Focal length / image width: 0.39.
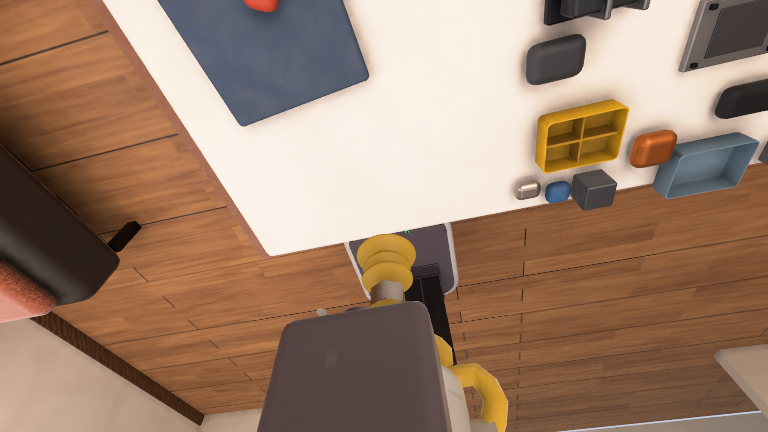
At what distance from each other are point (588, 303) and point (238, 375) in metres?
2.720

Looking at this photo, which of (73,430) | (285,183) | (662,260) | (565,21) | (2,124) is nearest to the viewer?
(565,21)

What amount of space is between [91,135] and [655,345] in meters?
3.774

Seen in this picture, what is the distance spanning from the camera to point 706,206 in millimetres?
1635

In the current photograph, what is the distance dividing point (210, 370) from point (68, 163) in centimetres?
188.0

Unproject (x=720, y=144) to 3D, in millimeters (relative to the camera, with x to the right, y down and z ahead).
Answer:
(601, -128, 567)

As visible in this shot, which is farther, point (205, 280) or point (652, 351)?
point (652, 351)

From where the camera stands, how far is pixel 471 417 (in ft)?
10.733

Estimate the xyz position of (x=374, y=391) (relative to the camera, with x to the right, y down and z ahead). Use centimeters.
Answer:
(-0.2, 2.9, 5.2)

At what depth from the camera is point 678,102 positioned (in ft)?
1.809

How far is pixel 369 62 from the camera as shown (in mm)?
502

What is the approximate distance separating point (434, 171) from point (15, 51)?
158.9cm

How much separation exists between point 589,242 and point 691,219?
509 millimetres

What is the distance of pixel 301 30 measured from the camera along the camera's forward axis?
45.8 cm

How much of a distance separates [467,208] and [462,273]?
131.4 centimetres

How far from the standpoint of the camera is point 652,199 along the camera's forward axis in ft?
5.250

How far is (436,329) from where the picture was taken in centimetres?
130.0

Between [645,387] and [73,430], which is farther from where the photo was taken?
[645,387]

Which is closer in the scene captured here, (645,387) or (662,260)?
(662,260)

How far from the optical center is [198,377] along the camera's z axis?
2636mm

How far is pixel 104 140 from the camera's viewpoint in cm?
135.0

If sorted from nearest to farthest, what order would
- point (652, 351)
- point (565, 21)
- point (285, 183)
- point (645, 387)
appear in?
point (565, 21) < point (285, 183) < point (652, 351) < point (645, 387)

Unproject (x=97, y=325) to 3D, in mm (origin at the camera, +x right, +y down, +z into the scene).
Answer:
(-1949, 745, 2162)
